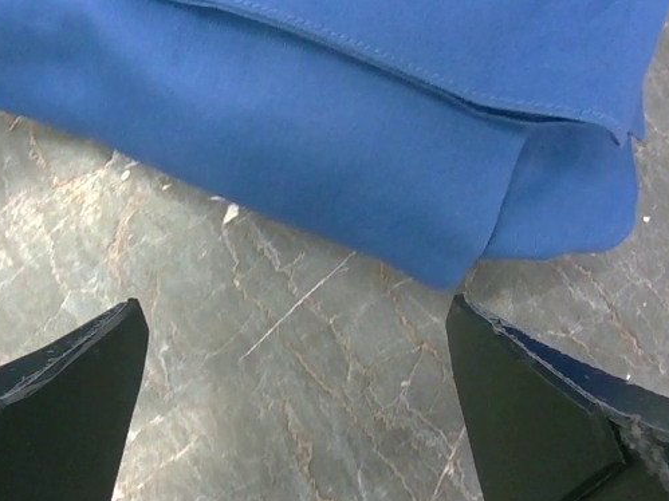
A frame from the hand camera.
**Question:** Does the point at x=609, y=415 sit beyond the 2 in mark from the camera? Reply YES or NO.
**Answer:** YES

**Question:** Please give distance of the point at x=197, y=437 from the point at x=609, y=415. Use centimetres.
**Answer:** 16.5 cm

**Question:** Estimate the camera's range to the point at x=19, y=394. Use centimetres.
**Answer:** 8.3 cm

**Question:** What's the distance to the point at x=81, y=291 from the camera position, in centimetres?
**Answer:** 20.9 cm

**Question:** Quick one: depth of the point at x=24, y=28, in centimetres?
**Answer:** 14.6 cm

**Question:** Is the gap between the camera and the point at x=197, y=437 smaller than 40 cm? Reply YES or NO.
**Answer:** YES

